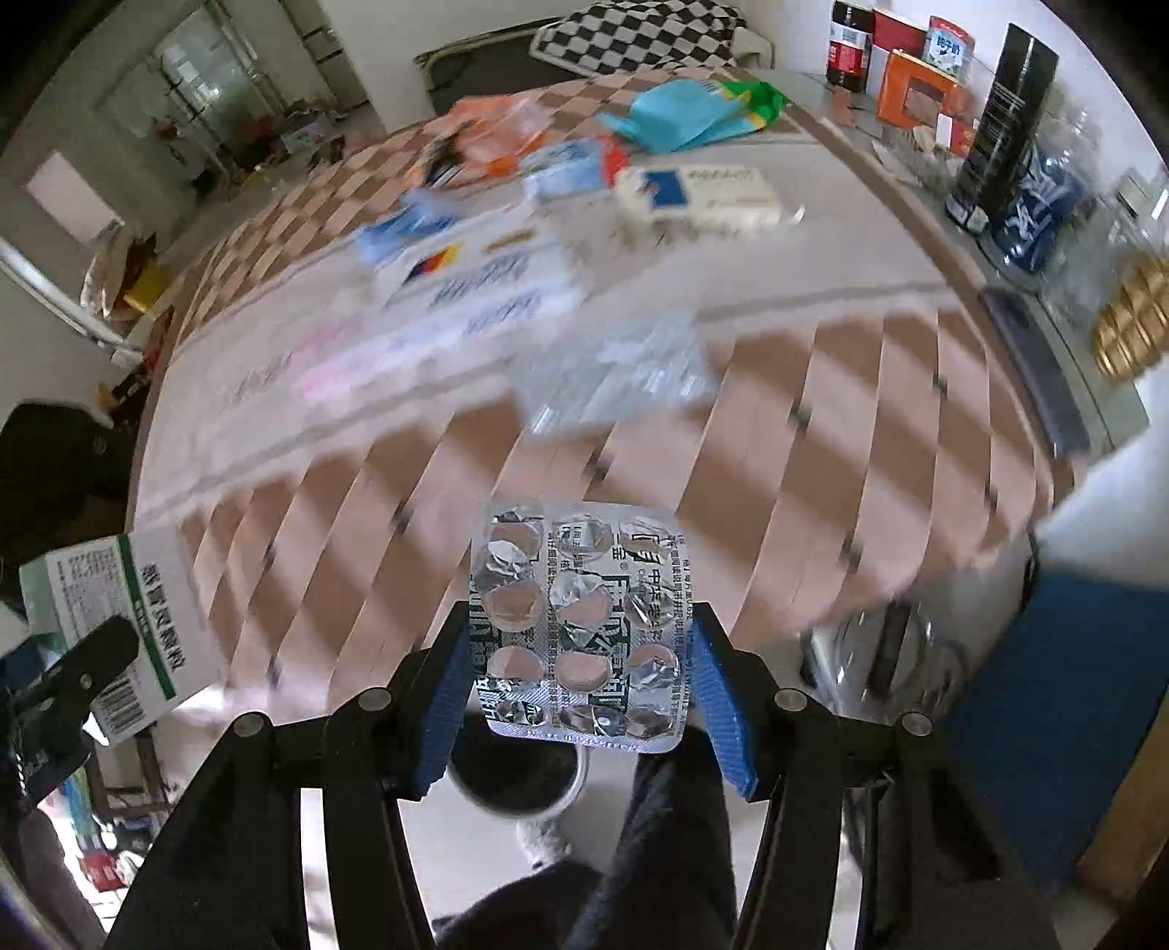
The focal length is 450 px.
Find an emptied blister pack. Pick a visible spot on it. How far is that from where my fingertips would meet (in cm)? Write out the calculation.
Where the fingertips would meet: at (585, 621), depth ~ 12.9 cm
Emptied blister pack: at (582, 598), depth ~ 10.5 cm
Forward = object depth - fingertip depth = 10.5 - 12.9 = -2.4 cm
Right of the fingertips ~ -0.1 cm
Down from the fingertips ~ -1.2 cm
Straight-line distance = sqrt(forward**2 + right**2 + down**2) = sqrt((-2.4)**2 + (-0.1)**2 + (-1.2)**2) = 2.7 cm
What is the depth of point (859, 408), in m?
0.217
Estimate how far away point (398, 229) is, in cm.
30.9
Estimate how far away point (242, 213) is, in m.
2.070
